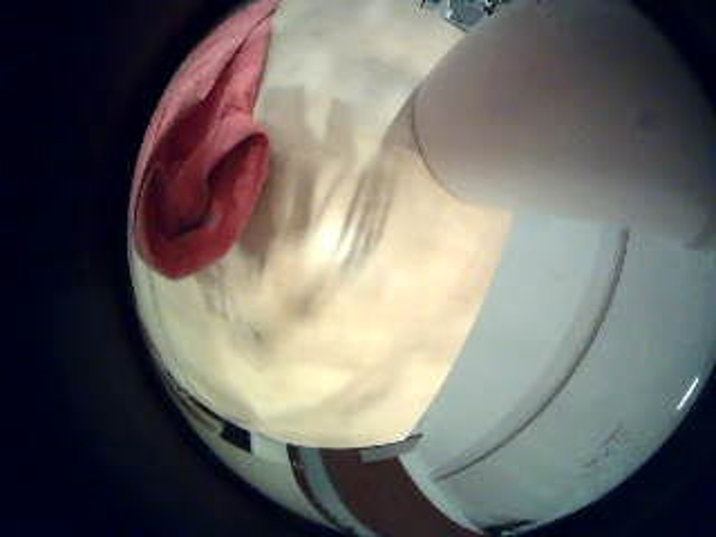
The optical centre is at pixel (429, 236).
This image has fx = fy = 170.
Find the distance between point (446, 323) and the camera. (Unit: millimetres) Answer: That's 199mm.
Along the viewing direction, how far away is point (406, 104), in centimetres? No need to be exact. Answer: It's about 13cm away.
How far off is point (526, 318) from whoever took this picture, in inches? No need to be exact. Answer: Maybe 21in.
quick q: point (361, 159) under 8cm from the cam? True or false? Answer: false
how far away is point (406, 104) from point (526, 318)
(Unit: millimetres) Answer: About 704mm.
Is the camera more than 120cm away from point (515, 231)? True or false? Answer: false
